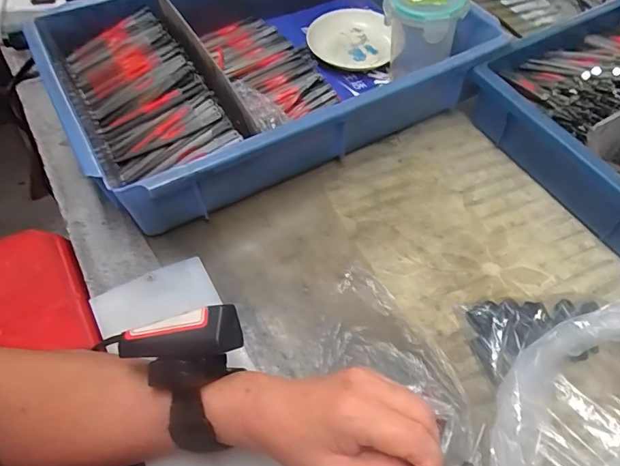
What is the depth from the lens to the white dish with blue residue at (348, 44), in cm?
57.6
